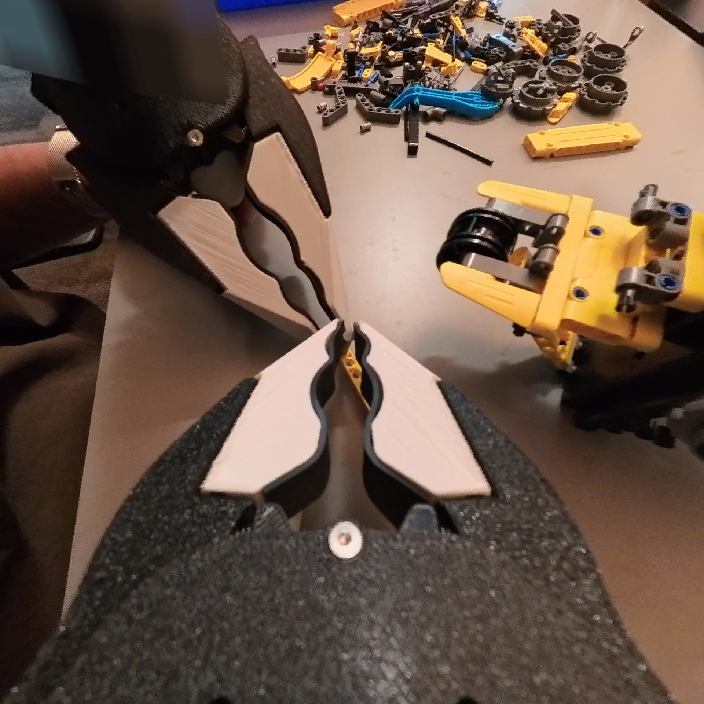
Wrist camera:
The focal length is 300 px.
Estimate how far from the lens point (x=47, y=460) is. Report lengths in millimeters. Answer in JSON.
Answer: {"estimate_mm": 171}
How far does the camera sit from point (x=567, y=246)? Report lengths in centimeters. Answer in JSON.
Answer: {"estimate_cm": 11.9}
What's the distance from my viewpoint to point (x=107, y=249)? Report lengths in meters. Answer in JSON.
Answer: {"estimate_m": 1.189}
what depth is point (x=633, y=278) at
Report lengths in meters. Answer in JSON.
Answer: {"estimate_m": 0.094}
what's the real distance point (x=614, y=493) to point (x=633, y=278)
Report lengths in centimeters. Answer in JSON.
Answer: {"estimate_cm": 11.5}
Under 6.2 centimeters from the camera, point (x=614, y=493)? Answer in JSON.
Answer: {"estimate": false}
